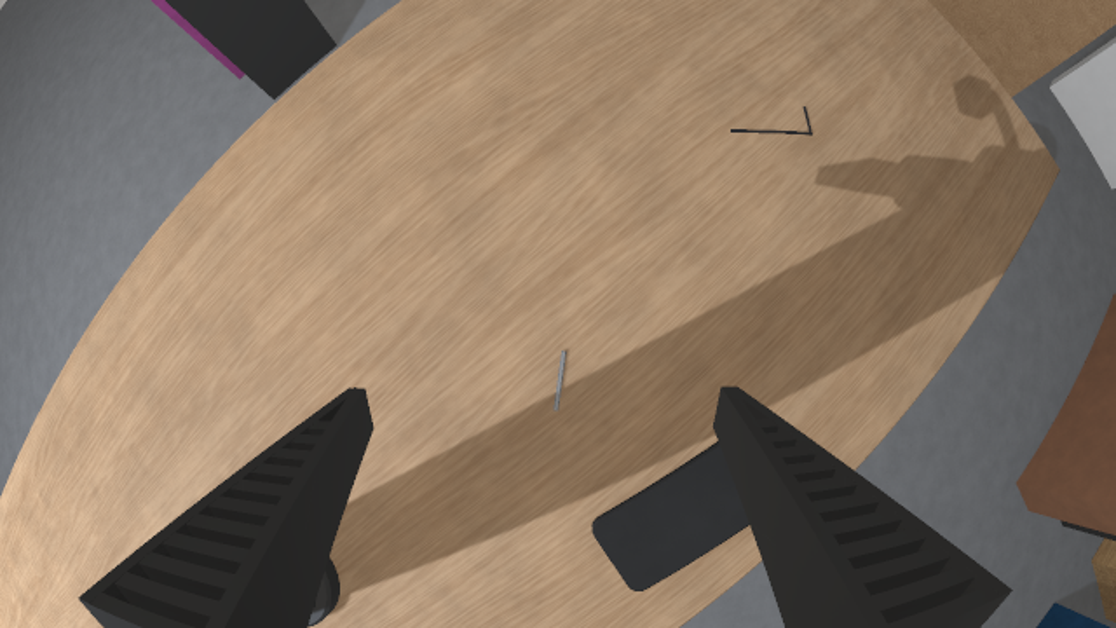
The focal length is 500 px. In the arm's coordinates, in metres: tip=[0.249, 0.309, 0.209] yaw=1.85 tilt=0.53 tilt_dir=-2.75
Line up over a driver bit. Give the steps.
Driver bit: pixel (560, 381)
Going straight down, the gripper lands at: (567, 379)
Gap right in the picture ≈ -0.006 m
Gap up in the picture ≈ -0.002 m
Picture right, in the arm's axes = (cos(yaw), sin(yaw)) = (cos(1.85), sin(1.85)) = (-0.276, 0.961)
Picture up, in the arm's axes = (-sin(yaw), cos(yaw)) = (-0.961, -0.276)
Move = gap right × picture right + gap up × picture up = -0.006 × (-0.276, 0.961) + (-0.002) × (-0.961, -0.276) = (0.004, -0.005) m
Goal = tip + move = (0.249, 0.309) + (0.004, -0.005) = (0.253, 0.304) m
Length of the move = √(0.004² + (-0.005)²) = 0.006 m
Lined up to begin with (within 0.02 m)? 0.006 < 0.02, so yes
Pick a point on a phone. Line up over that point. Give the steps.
Phone: pixel (672, 520)
Going straight down, the gripper lands at: (567, 379)
Gap right in the picture ≈ 0.076 m
Gap up in the picture ≈ -0.107 m
Picture right, in the arm's axes = (cos(yaw), sin(yaw)) = (cos(1.85), sin(1.85)) = (-0.276, 0.961)
Picture up, in the arm's axes = (-sin(yaw), cos(yaw)) = (-0.961, -0.276)
Move = gap right × picture right + gap up × picture up = 0.076 × (-0.276, 0.961) + (-0.107) × (-0.961, -0.276) = (0.082, 0.103) m
Goal = tip + move = (0.249, 0.309) + (0.082, 0.103) = (0.331, 0.412) m
Length of the move = √(0.082² + 0.103²) = 0.132 m
Lined up to begin with (within 0.02 m)? 0.132 ≥ 0.02, so no
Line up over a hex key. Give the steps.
Hex key: pixel (778, 131)
Going straight down, the gripper lands at: (567, 379)
Gap right in the picture ≈ 0.180 m
Gap up in the picture ≈ 0.198 m
Picture right, in the arm's axes = (cos(yaw), sin(yaw)) = (cos(1.85), sin(1.85)) = (-0.276, 0.961)
Picture up, in the arm's axes = (-sin(yaw), cos(yaw)) = (-0.961, -0.276)
Move = gap right × picture right + gap up × picture up = 0.180 × (-0.276, 0.961) + 0.198 × (-0.961, -0.276) = (-0.240, 0.118) m
Goal = tip + move = (0.249, 0.309) + (-0.240, 0.118) = (0.009, 0.427) m
Length of the move = √((-0.240)² + 0.118²) = 0.267 m
Lined up to begin with (within 0.02 m)? 0.267 ≥ 0.02, so no
